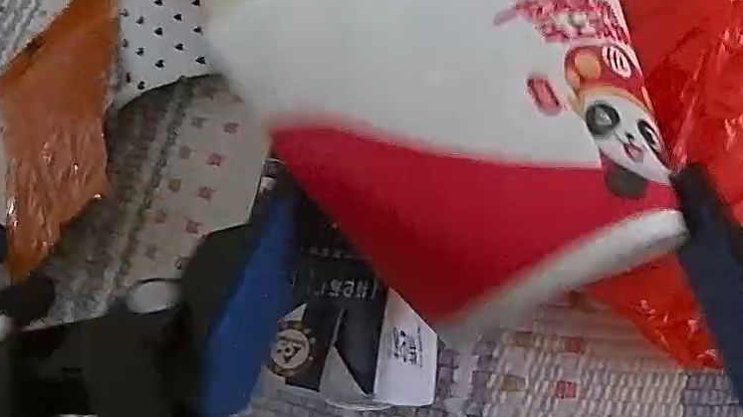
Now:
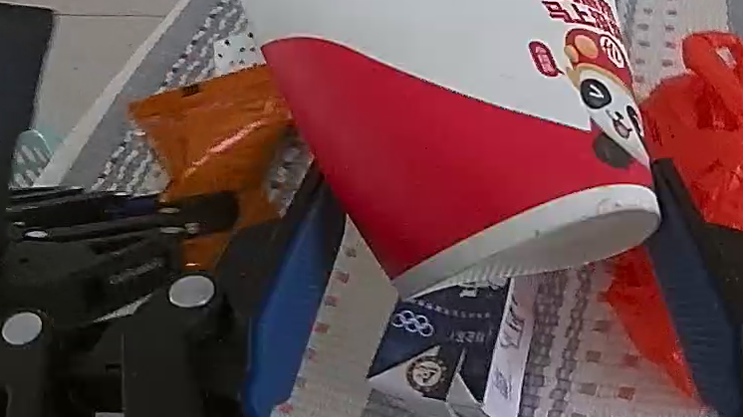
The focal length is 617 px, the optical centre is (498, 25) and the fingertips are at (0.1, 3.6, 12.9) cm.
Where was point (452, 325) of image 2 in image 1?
[323, 271]
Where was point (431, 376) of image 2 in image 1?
[296, 353]
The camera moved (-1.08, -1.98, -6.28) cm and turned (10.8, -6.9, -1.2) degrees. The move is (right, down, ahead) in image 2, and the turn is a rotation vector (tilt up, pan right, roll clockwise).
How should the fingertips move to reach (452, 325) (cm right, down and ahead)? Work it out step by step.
In image 1: (323, 271)
Lens distortion: too large to triangulate
Depth by eye ≈ 17.1 cm
Right of the camera ≈ -1.4 cm
Down from the camera ≈ 9.1 cm
From the fingertips = (right, down, depth) − fingertips = (-1.4, 9.1, 17.1) − (0.1, 3.6, 12.9) = (-1.5, 5.5, 4.2) cm
Between the fingers? no
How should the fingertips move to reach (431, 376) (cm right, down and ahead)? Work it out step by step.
In image 1: (296, 353)
Lens distortion: too large to triangulate
Depth by eye ≈ 15.9 cm
Right of the camera ≈ -2.0 cm
Down from the camera ≈ 10.3 cm
From the fingertips = (right, down, depth) − fingertips = (-2.0, 10.3, 15.9) − (0.1, 3.6, 12.9) = (-2.1, 6.7, 3.0) cm
Between the fingers? no
